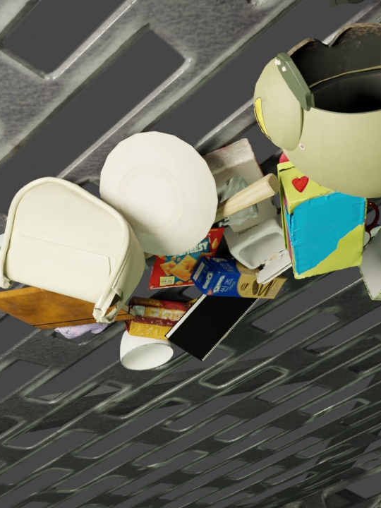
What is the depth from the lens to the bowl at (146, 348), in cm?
139.9
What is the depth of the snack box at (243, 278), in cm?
123.3
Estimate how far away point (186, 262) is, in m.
1.174
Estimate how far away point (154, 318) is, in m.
1.297
